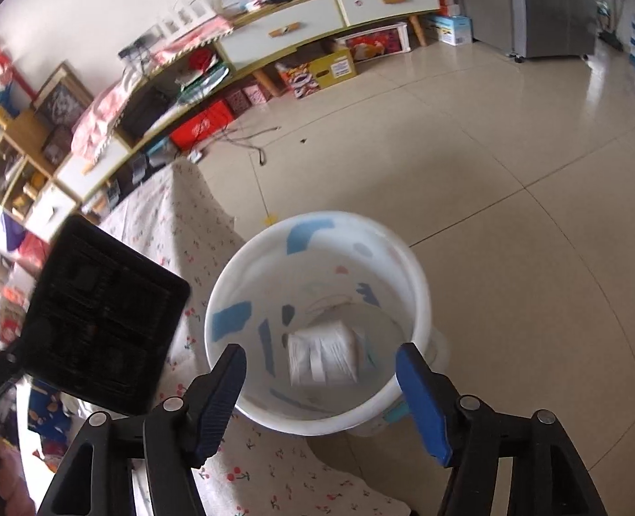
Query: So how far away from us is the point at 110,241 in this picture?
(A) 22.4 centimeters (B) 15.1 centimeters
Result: (B) 15.1 centimeters
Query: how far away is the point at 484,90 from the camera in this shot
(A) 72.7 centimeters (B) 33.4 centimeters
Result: (A) 72.7 centimeters
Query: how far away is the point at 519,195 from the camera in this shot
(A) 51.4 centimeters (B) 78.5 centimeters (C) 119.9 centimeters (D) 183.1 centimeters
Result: (A) 51.4 centimeters
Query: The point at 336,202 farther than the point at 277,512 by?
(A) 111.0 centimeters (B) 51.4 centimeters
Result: (B) 51.4 centimeters
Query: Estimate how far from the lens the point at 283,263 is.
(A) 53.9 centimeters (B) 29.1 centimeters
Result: (B) 29.1 centimeters
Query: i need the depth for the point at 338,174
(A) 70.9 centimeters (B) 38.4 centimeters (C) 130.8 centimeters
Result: (A) 70.9 centimeters
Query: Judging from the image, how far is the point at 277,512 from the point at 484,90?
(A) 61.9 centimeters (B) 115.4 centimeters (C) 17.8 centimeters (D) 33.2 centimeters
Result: (B) 115.4 centimeters
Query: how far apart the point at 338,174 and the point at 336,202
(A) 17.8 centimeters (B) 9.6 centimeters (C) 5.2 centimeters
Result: (B) 9.6 centimeters
